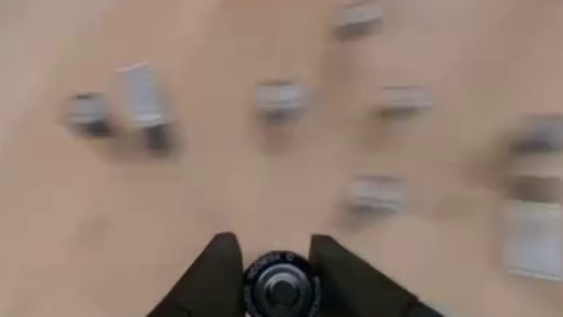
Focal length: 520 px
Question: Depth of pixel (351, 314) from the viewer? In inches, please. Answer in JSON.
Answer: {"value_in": 2.9}

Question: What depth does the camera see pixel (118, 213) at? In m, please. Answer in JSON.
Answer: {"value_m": 0.215}

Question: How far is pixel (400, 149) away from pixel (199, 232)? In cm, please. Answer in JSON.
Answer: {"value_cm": 9.5}

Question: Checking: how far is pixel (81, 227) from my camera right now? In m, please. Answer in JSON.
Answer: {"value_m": 0.212}

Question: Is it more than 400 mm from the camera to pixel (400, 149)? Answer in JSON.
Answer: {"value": false}

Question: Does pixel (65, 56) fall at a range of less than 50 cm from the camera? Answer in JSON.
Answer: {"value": true}

